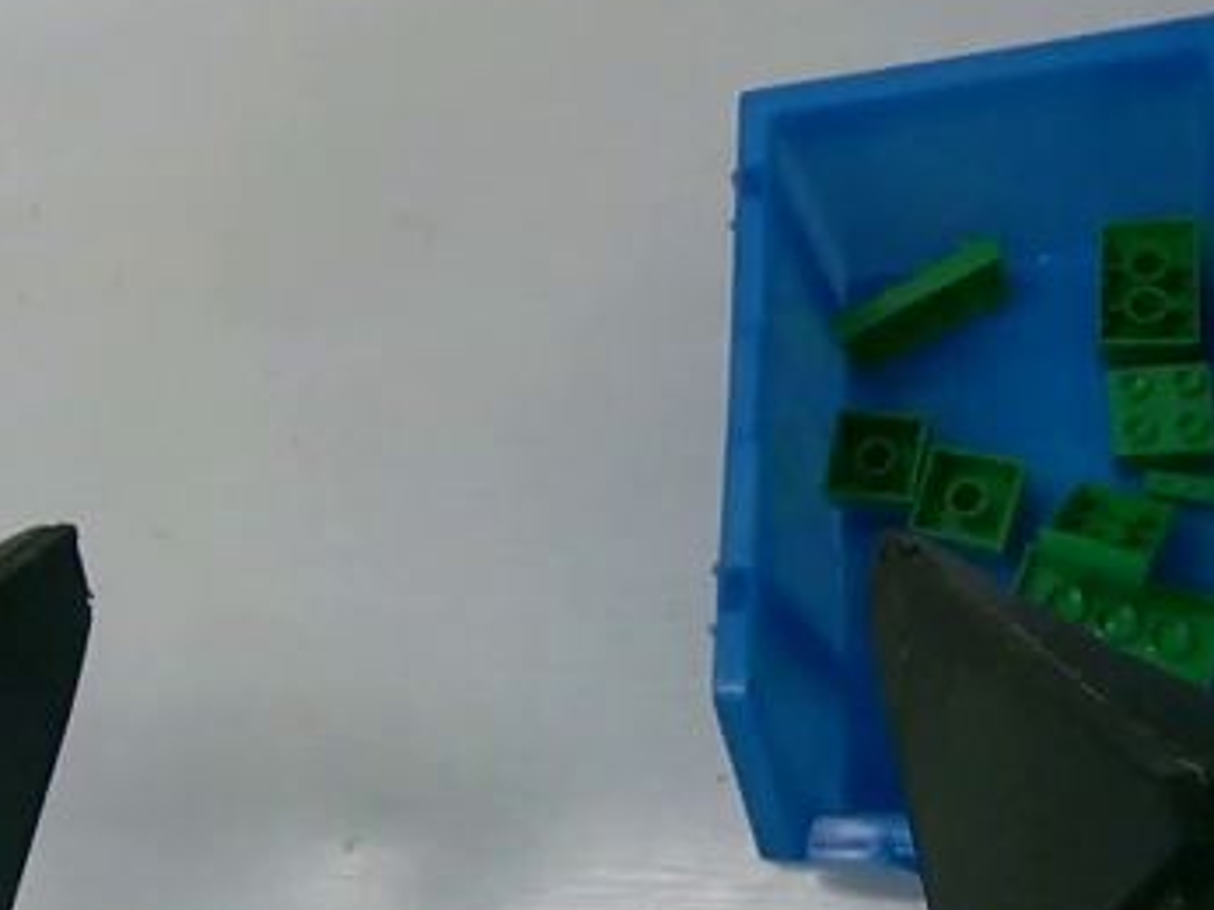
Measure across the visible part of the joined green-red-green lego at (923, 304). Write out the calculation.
True span ≈ 6.2 cm
Endpoints: (845, 346), (1003, 262)
Span in the image = √((1003 - 845)² + (346 - 262)²) = 179 px
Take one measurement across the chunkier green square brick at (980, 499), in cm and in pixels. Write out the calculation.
True span ≈ 3.2 cm
Endpoints: (923, 486), (1018, 509)
Span in the image = √((1018 - 923)² + (509 - 486)²) = 98 px
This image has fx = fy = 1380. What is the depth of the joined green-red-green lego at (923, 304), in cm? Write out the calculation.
Distance from the camera = focal length × true span / span in the image = 1380 × 6.2 / 179 = 47.8 cm
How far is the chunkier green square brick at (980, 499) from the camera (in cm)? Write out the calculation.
Distance from the camera = focal length × true span / span in the image = 1380 × 3.2 / 98 = 45.1 cm
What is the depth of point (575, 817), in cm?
49.0
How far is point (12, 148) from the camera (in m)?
0.79
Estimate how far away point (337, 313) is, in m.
0.63
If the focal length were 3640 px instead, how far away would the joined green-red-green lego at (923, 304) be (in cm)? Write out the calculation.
Distance from the camera = focal length × true span / span in the image = 3640 × 6.2 / 179 = 126.1 cm
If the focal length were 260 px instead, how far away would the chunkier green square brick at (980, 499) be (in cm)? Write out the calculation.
Distance from the camera = focal length × true span / span in the image = 260 × 3.2 / 98 = 8.5 cm
